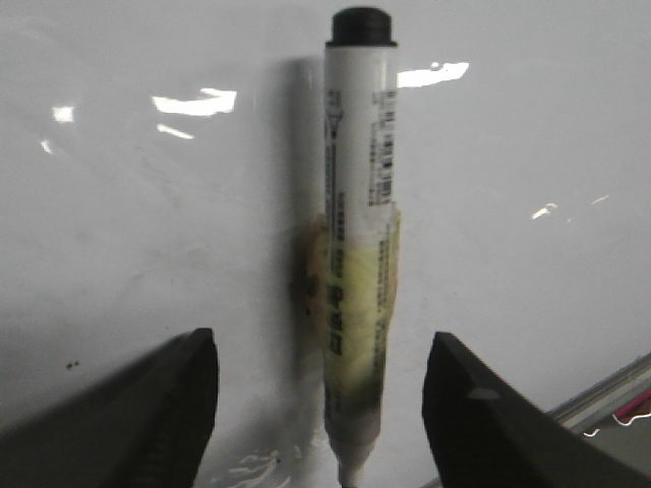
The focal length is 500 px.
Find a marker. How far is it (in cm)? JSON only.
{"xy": [362, 219], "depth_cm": 11.0}
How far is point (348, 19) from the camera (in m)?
0.10
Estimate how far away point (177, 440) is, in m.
0.08
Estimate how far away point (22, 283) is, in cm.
11.1
